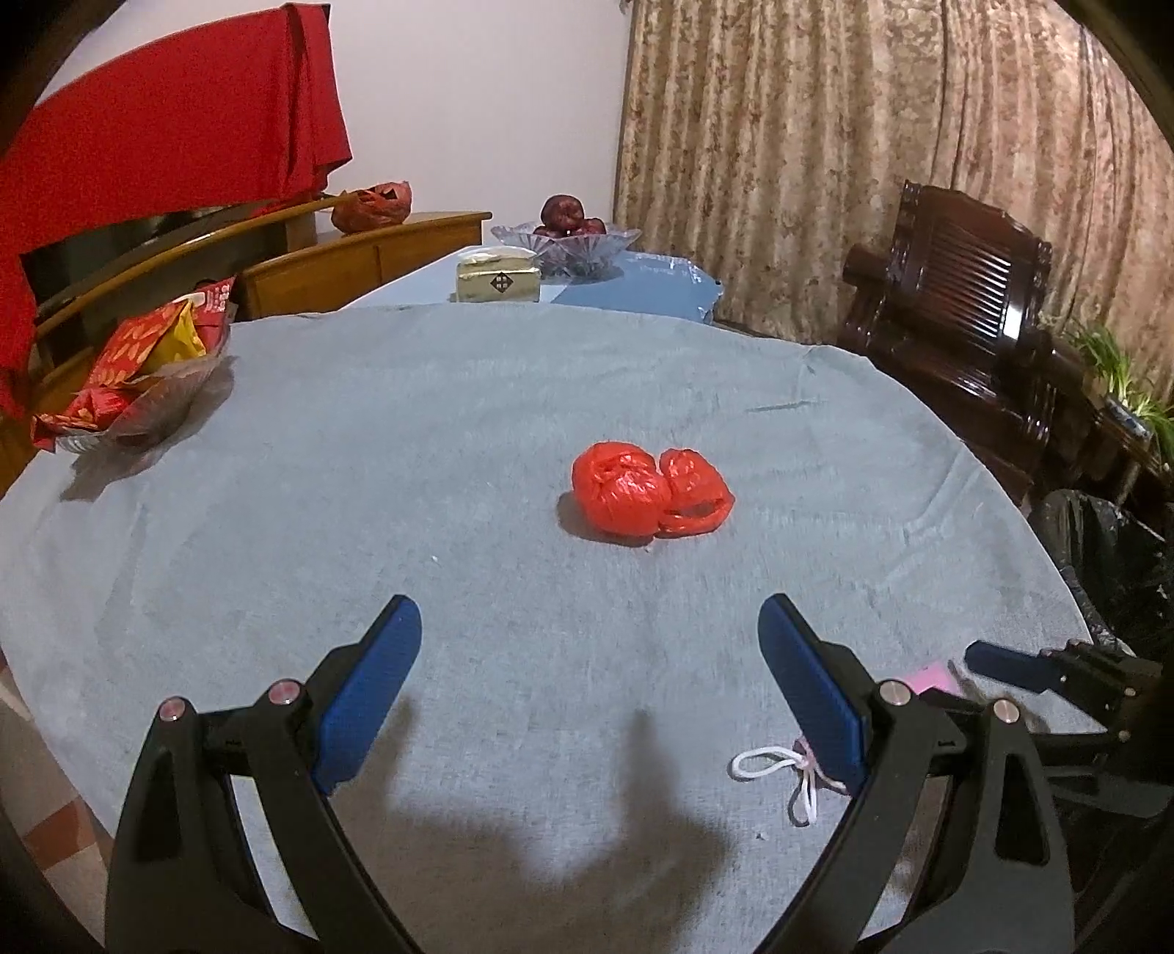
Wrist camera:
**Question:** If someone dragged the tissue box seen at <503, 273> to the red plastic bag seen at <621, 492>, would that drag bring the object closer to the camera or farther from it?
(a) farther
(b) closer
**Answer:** b

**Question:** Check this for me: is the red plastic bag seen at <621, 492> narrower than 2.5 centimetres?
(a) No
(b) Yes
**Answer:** a

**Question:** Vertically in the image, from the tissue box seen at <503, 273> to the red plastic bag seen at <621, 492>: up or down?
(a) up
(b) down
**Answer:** b

